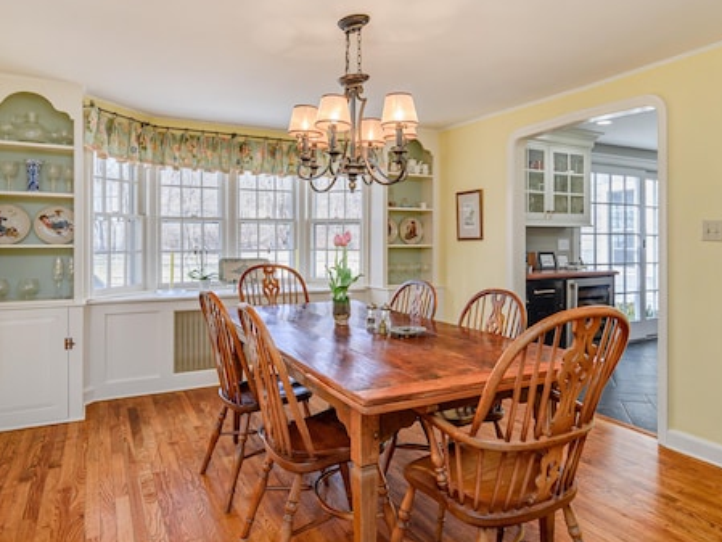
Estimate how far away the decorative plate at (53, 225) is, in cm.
368.2
